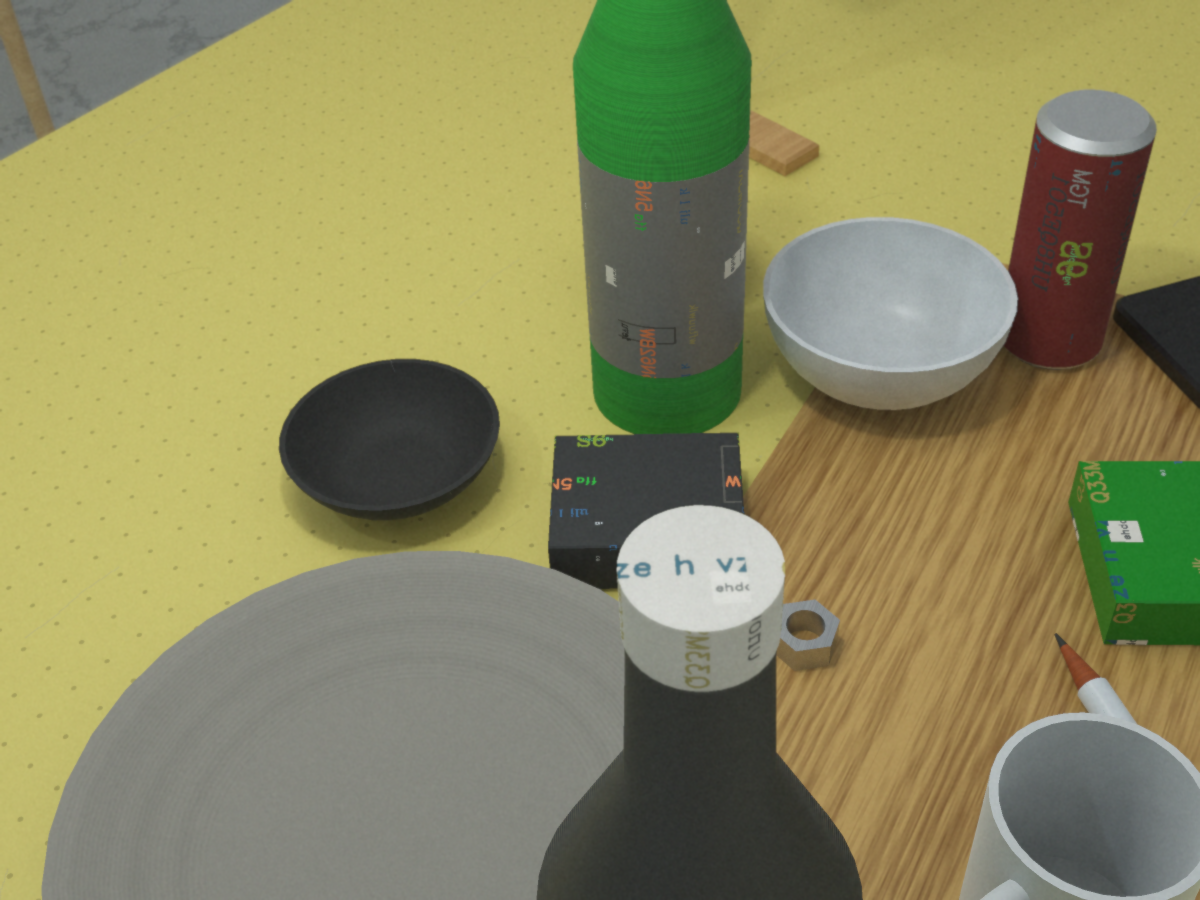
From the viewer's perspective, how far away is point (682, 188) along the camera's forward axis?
0.624m

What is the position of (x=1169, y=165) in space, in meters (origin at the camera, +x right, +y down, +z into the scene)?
(0.339, -0.169, 0.876)

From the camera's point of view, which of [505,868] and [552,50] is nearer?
[505,868]

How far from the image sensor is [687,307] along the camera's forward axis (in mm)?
669

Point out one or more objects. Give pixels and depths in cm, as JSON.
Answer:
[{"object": "box", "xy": [631, 492], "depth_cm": 65.8}, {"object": "bowl", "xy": [390, 438], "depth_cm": 72.8}]

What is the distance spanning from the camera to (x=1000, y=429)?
71.8cm

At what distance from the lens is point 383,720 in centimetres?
60.4

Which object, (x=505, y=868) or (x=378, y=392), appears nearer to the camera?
(x=505, y=868)

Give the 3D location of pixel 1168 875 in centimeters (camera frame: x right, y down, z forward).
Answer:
(19.3, 14.4, 49.9)

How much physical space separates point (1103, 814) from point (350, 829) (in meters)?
0.279

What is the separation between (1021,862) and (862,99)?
60.6 centimetres

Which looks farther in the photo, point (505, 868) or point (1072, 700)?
point (1072, 700)

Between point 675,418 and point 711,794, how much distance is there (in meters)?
0.437

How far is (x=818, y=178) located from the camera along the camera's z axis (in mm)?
882

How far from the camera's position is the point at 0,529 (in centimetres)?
70.0

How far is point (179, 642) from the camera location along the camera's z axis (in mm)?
613

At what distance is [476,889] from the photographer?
0.547 meters

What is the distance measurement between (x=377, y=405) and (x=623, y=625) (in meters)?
0.482
